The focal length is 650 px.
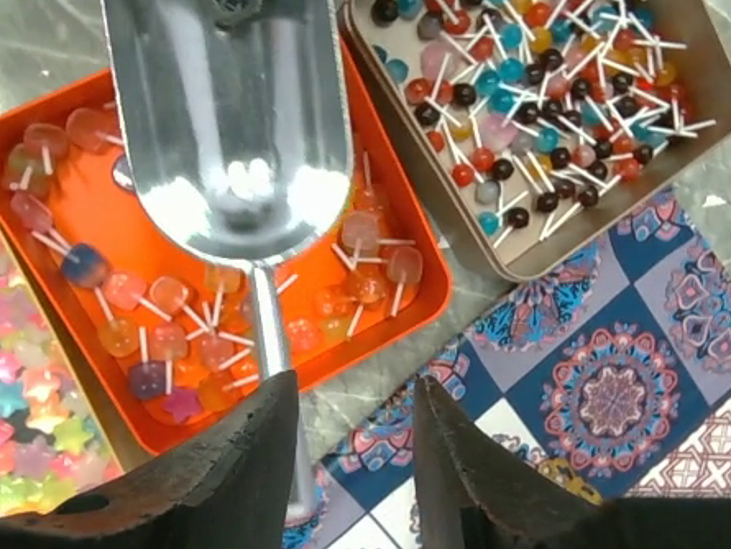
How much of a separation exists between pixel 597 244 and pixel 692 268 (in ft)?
0.264

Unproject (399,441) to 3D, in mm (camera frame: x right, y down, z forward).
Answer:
(22, 106, 404)

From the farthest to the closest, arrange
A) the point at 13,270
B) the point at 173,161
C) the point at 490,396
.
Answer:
the point at 490,396
the point at 13,270
the point at 173,161

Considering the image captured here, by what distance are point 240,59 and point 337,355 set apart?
0.697 ft

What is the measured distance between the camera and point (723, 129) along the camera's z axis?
1.273ft

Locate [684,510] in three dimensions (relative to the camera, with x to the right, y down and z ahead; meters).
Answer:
(0.017, 0.012, 0.033)

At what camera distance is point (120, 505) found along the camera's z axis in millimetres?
74

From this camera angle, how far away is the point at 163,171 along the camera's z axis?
0.549 feet

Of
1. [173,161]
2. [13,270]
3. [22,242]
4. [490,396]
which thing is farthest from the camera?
[490,396]

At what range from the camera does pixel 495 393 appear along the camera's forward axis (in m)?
0.421

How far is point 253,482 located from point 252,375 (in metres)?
0.274

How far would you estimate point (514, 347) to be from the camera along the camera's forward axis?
1.377 ft

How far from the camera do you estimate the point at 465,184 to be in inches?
15.49

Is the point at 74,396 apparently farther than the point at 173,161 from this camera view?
Yes

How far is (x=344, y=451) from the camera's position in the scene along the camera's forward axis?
0.390m

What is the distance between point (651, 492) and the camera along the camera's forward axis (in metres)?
0.454

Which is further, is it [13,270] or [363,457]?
[363,457]

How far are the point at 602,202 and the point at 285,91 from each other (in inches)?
11.52

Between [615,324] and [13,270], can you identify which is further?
[615,324]

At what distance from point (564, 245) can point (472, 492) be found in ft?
1.065

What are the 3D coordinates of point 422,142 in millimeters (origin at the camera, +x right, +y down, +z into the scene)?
(30, -68, 339)

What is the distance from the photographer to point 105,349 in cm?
35.8

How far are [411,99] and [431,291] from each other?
4.43 inches
